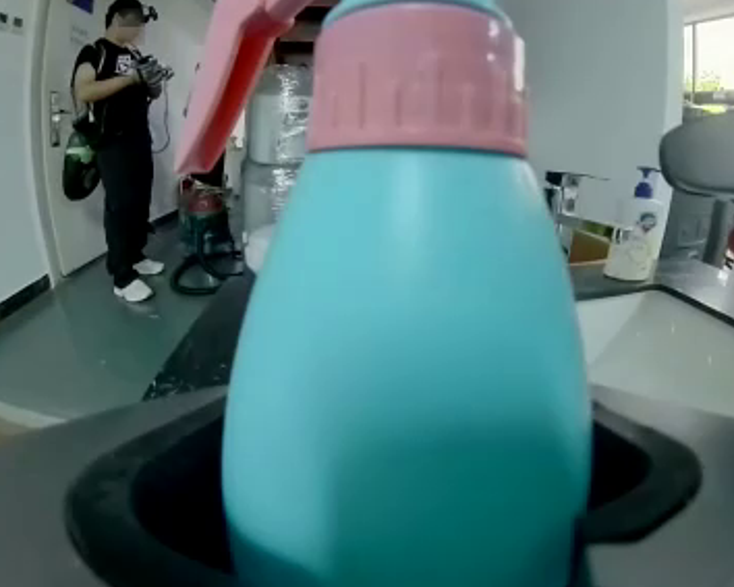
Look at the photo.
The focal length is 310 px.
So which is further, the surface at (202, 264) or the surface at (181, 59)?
The surface at (181, 59).

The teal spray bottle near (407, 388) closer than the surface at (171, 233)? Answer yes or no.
Yes.

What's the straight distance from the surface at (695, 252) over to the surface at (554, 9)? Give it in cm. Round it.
125 cm.

